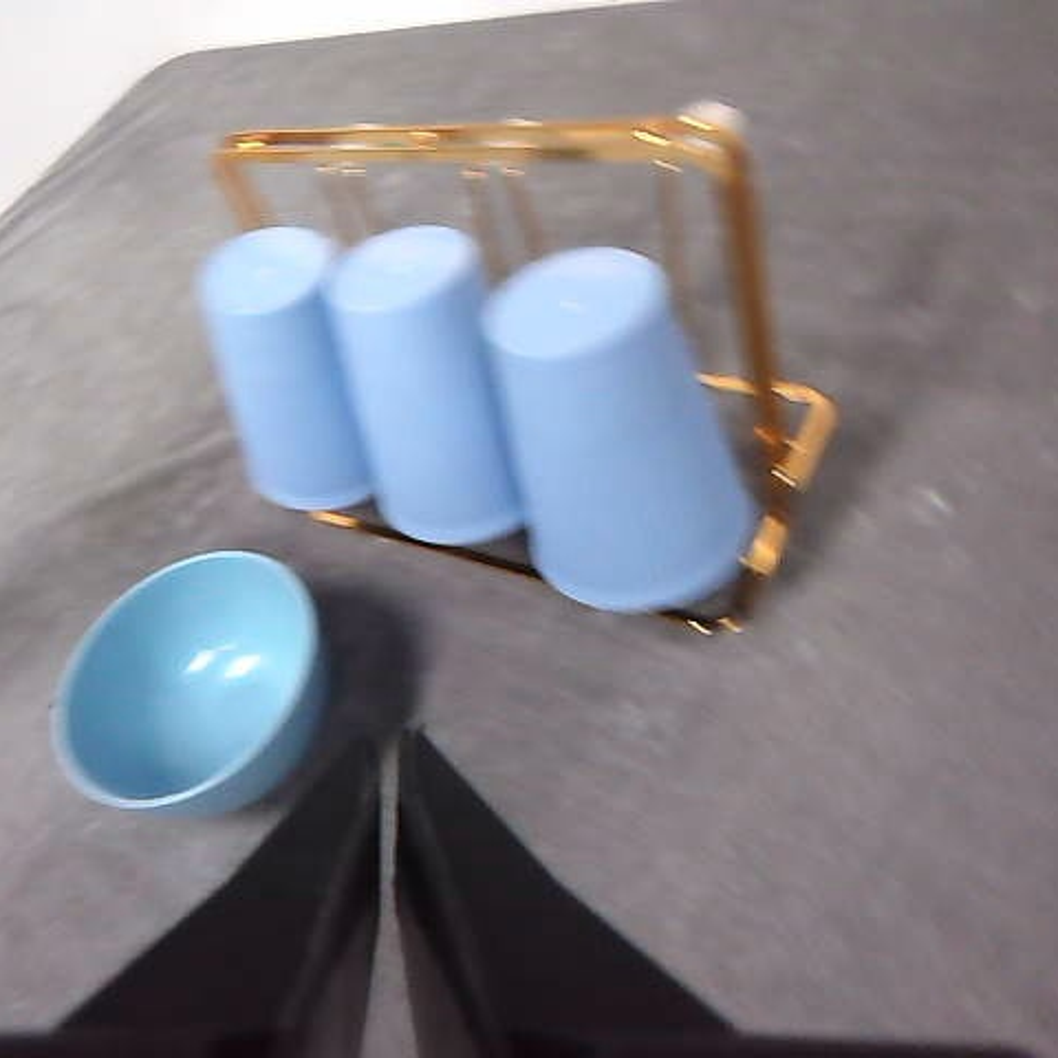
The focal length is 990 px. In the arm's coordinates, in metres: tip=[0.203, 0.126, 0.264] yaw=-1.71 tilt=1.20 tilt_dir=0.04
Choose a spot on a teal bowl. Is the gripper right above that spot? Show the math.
Teal bowl: pixel (192, 693)
Where the gripper would land: below the image
Offset right in the image: about -0.187 m
Offset up in the image: about 0.202 m
Image right, in the arm's axes = (cos(yaw), sin(yaw)) = (cos(-1.71), sin(-1.71)) = (-0.139, -0.990)
Image up, in the arm's axes = (-sin(yaw), cos(yaw)) = (0.990, -0.139)
Move = offset right * image right + offset up * image up = -0.187 * (-0.139, -0.990) + 0.202 * (0.990, -0.139) = (0.226, 0.157) m
New position = tip + move = (0.203, 0.126) + (0.226, 0.157) = (0.429, 0.283) m
Length of the move = sqrt(0.226^2 + 0.157^2) = 0.275 m
Lined up (within 0.02 m)? 0.275 >= 0.02, so no
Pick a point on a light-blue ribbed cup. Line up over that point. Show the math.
Light-blue ribbed cup: pixel (642, 512)
Where the gripper would land: below the image
Offset right in the image: about 0.029 m
Offset up in the image: about 0.174 m
Image right, in the arm's axes = (cos(yaw), sin(yaw)) = (cos(-1.71), sin(-1.71)) = (-0.139, -0.990)
Image up, in the arm's axes = (-sin(yaw), cos(yaw)) = (0.990, -0.139)
Move = offset right * image right + offset up * image up = 0.029 * (-0.139, -0.990) + 0.174 * (0.990, -0.139) = (0.168, -0.053) m
New position = tip + move = (0.203, 0.126) + (0.168, -0.053) = (0.371, 0.073) m
Length of the move = sqrt(0.168^2 + (-0.053)^2) = 0.176 m
Lined up to begin with (within 0.02 m)? 0.176 >= 0.02, so no
